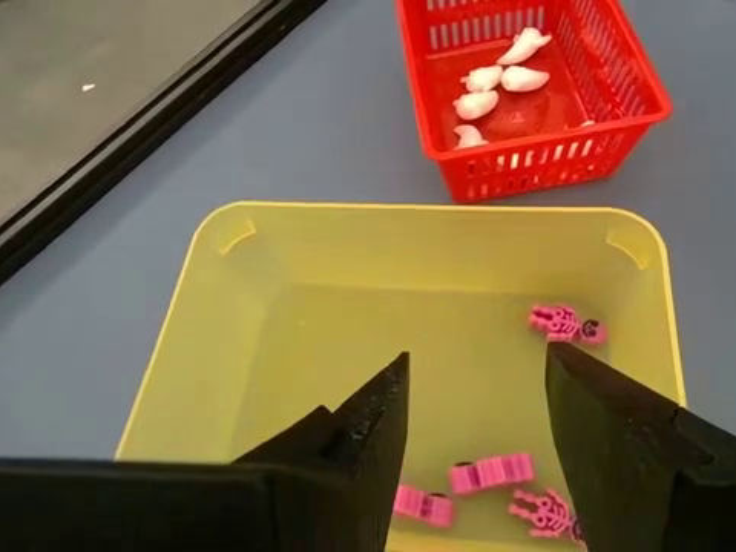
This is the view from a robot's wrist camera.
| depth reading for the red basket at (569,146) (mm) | 224 |
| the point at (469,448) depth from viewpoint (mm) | 212 |
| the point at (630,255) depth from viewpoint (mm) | 185 |
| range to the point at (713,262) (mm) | 227 |
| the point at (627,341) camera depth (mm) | 196 |
